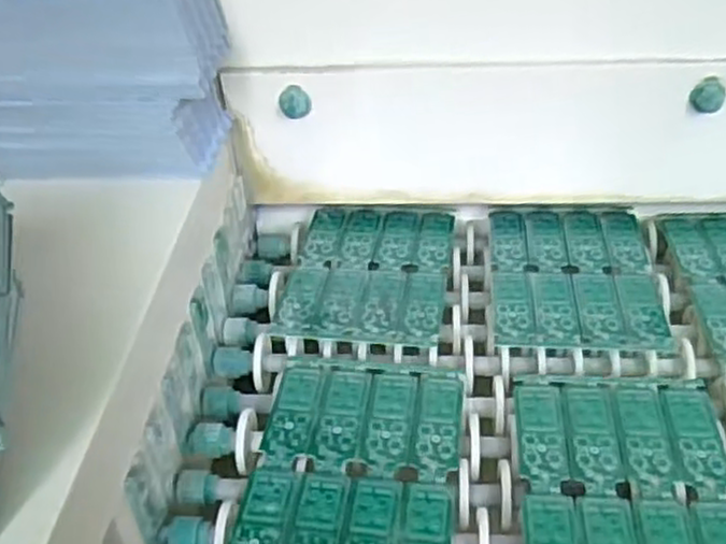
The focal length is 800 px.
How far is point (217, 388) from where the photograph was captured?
55.7cm

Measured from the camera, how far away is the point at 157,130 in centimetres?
53.0

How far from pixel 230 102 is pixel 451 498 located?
1.121 feet

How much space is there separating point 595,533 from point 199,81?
0.36 metres

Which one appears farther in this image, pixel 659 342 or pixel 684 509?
pixel 659 342

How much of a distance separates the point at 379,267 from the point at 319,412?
0.15m

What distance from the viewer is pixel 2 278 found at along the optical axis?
36.6 centimetres

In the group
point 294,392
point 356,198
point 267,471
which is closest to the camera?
point 267,471

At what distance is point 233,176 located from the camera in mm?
645

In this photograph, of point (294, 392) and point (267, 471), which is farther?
point (294, 392)

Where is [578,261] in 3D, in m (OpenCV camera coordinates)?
(0.165, -0.008, 0.610)

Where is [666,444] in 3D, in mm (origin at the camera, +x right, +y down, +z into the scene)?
(179, 102, 468)

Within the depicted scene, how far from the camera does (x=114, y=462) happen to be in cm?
40.4

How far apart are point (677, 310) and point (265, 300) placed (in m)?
0.31

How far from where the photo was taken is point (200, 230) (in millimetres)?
554

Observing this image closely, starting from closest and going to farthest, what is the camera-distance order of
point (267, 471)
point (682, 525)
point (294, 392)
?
point (682, 525) < point (267, 471) < point (294, 392)

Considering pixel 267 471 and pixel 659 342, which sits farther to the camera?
pixel 659 342

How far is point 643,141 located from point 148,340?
530 mm

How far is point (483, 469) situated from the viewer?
0.48m

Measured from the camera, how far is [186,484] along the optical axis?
49.5 centimetres

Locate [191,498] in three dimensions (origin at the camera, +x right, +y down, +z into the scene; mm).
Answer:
(-105, 139, 491)

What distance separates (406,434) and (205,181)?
22.4cm

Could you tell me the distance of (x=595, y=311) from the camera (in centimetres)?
56.1
